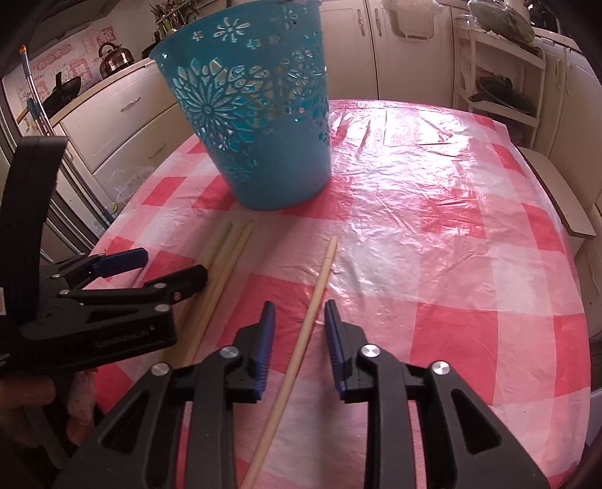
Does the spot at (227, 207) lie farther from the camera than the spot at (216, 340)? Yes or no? Yes
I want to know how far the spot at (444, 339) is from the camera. 3.9 inches
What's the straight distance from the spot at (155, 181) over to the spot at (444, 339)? 14.8 inches
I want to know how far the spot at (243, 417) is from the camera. 3.8 inches
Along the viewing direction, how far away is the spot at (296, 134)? 5.5 inches
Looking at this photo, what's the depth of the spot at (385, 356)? 2.9 inches
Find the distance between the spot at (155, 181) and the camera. 11.1 inches
